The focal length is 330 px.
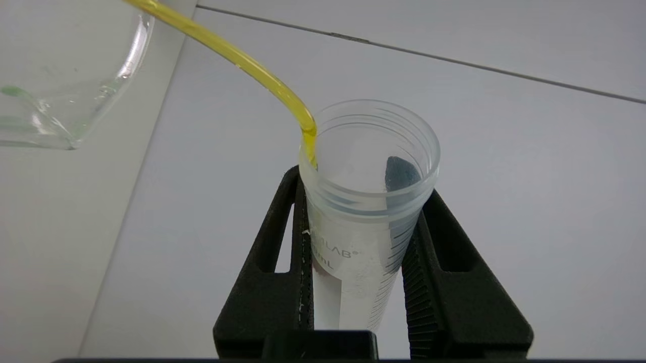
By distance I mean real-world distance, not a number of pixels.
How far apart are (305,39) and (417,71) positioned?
0.132m

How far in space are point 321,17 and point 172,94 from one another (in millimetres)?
186

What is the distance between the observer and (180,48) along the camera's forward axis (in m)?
0.350

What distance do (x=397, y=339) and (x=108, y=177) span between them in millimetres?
283

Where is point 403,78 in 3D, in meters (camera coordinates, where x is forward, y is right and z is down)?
(0.368, 0.088, -0.120)

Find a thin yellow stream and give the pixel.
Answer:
(243, 60)

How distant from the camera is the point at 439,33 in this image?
0.389 m

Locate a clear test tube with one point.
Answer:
[364, 222]

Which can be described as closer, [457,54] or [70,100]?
[70,100]

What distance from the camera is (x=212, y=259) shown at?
0.298m

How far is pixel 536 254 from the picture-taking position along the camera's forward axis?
0.333m

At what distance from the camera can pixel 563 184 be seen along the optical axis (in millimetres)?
356

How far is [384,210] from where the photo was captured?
0.392ft

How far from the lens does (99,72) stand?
0.760ft

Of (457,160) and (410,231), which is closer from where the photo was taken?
(410,231)

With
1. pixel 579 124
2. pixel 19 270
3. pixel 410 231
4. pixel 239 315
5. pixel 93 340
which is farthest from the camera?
pixel 579 124

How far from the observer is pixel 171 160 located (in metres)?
0.319

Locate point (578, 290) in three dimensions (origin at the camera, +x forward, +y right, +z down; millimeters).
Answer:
(327, 254, 105)

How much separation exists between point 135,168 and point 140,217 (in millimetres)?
46
